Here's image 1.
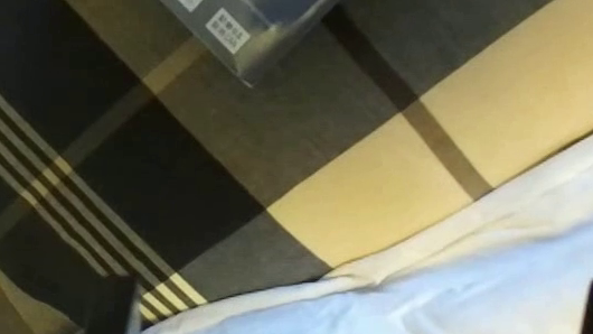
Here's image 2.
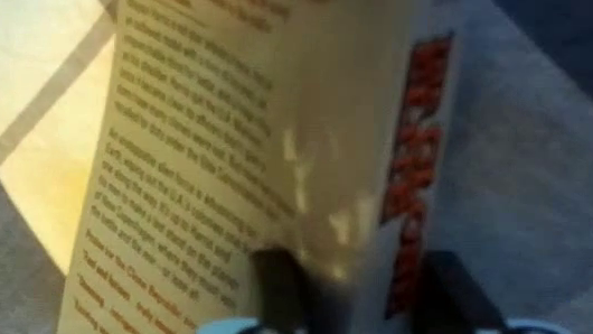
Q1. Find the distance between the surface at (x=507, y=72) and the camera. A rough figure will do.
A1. 20 centimeters

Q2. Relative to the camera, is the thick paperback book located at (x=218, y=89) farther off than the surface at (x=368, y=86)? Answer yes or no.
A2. yes

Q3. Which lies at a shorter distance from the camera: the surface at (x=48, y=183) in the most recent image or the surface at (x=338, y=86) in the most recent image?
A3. the surface at (x=338, y=86) in the most recent image

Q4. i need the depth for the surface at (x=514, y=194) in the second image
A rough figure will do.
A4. 20 centimeters

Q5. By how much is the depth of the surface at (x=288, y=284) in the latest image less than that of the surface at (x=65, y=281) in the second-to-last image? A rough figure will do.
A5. 27 centimeters

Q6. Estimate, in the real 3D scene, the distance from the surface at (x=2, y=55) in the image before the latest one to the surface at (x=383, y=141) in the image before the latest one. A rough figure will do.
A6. 17 centimeters

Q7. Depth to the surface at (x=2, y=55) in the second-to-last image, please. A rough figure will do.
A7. 36 centimeters

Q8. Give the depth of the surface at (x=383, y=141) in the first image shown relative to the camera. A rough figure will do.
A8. 35 centimeters

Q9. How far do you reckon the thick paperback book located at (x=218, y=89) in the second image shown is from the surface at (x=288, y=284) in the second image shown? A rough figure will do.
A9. 6 centimeters

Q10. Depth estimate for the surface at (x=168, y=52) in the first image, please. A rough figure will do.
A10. 35 centimeters

